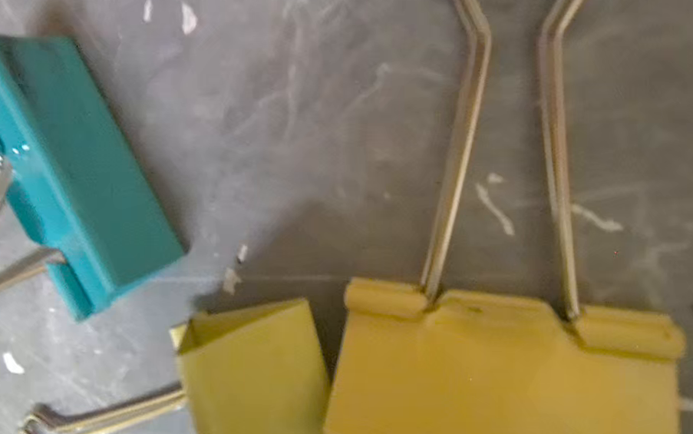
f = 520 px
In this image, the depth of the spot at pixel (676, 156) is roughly 3 inches.
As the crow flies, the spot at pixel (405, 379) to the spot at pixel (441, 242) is 1 inch.
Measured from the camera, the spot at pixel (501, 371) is 3 inches away.
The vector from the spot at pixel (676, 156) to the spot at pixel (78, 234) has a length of 4 inches.
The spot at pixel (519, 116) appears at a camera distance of 3 inches.
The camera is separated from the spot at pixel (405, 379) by 3 inches.
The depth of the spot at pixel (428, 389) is 3 inches.
